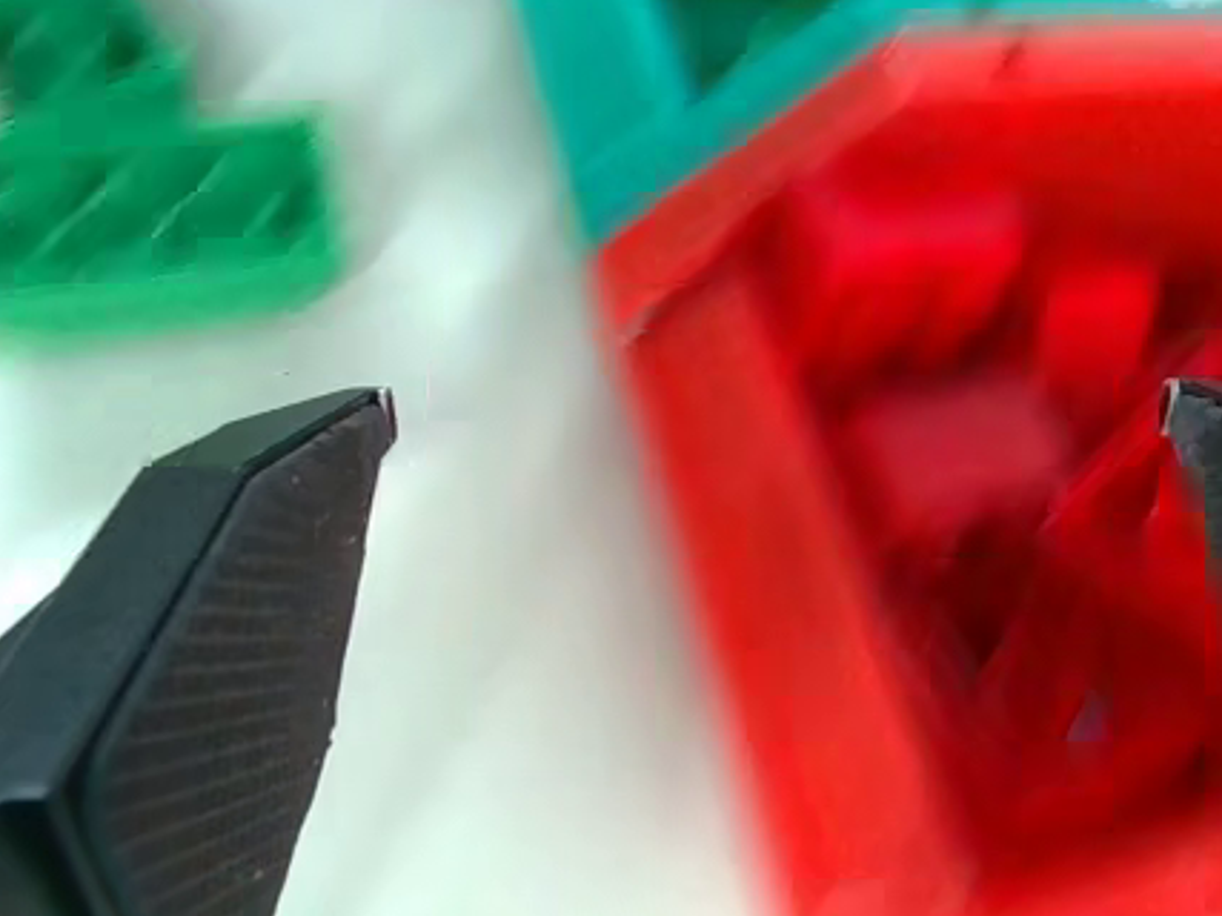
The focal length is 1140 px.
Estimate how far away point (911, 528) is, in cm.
17.8
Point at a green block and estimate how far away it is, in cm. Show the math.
Pixel: (170, 227)
Edges: (124, 137), (130, 329)
Span in the image = sqrt((130 - 124)**2 + (329 - 137)**2) = 192 px
True span ~ 3.3 cm
Distance = focal length * true span / span in the image = 1140 * 3.3 / 192 = 19.6 cm
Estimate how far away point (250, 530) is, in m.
0.072
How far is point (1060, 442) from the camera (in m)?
0.188
